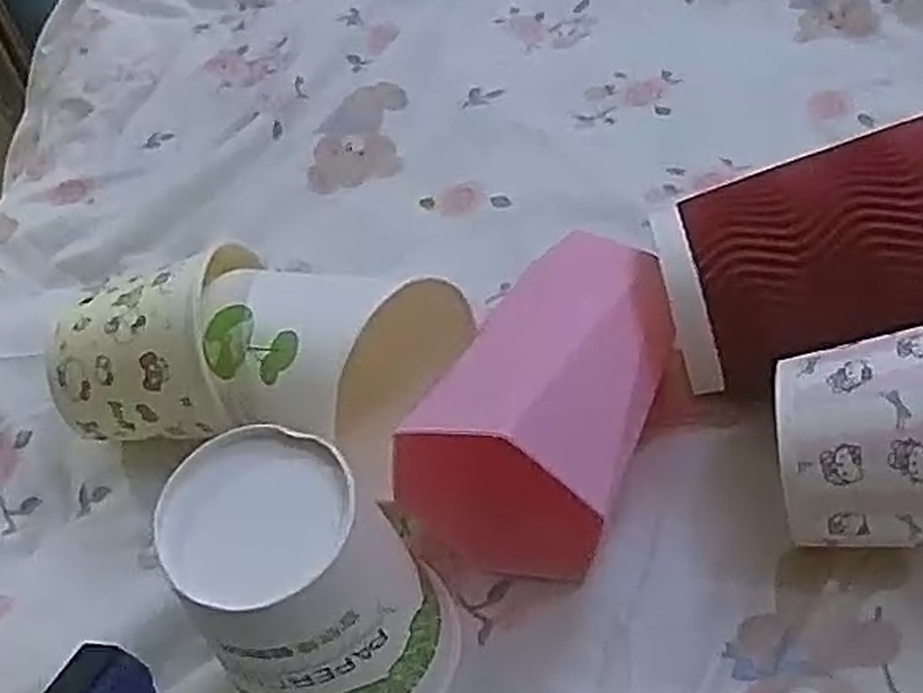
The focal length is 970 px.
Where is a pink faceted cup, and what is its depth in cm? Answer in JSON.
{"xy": [537, 417], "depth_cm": 24.9}
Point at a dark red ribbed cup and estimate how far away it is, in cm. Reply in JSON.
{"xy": [885, 235], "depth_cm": 26.1}
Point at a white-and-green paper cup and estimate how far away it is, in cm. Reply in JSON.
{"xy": [308, 591], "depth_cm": 21.1}
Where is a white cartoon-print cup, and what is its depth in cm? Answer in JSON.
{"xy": [909, 425], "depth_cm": 23.0}
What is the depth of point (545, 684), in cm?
26.2
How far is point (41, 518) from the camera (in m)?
0.334
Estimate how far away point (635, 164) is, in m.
0.389
